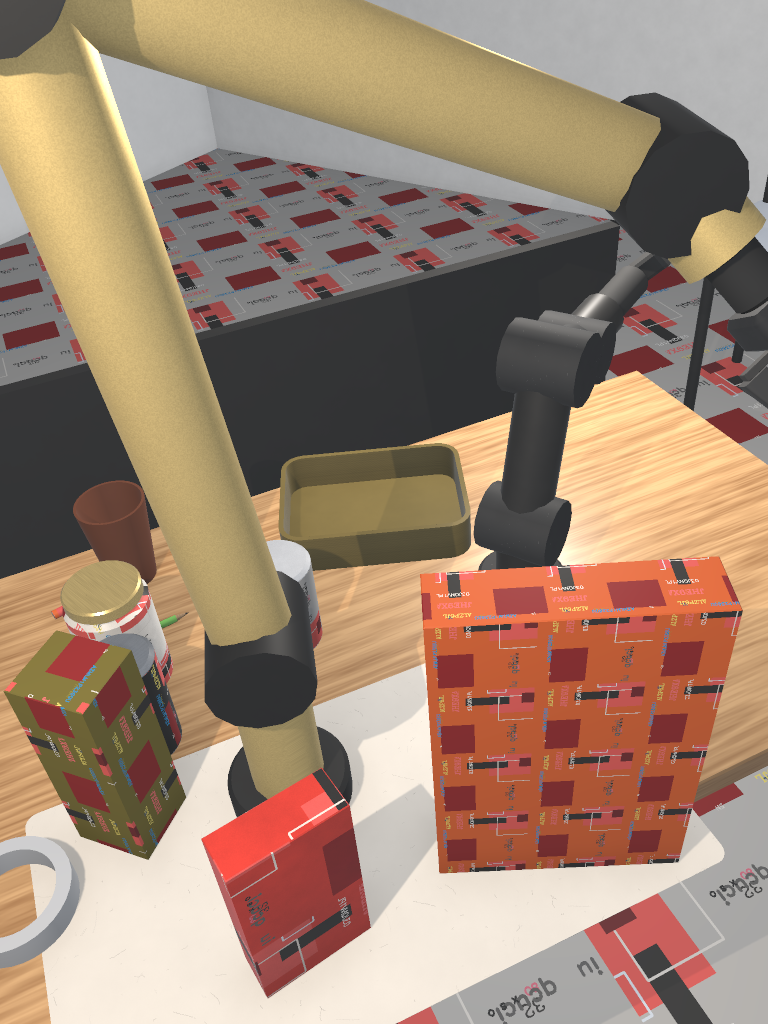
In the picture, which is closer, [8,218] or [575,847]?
[575,847]

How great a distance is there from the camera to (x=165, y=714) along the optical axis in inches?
32.74

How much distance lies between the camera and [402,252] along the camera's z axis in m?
3.306

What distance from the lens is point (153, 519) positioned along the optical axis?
1226mm

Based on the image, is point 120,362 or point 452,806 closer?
point 120,362

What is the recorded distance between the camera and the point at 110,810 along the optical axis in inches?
29.19

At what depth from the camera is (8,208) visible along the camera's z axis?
3624 millimetres

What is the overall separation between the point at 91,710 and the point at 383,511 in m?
0.523

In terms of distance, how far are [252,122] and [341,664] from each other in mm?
3831

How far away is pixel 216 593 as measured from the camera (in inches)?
24.11

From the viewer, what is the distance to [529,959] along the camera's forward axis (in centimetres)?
133.8

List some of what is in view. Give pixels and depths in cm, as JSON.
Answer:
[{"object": "tray", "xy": [376, 504], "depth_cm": 112.8}]

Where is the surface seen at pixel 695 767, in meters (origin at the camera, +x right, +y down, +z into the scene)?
(0.227, 0.186, 0.658)

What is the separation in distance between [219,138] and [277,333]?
3.640 metres

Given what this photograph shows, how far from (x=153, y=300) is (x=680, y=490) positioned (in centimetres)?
79.9

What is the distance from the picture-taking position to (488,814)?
2.280ft

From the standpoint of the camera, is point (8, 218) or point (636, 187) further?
point (8, 218)

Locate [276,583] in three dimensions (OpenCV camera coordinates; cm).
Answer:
(-7.7, 5.1, 64.8)
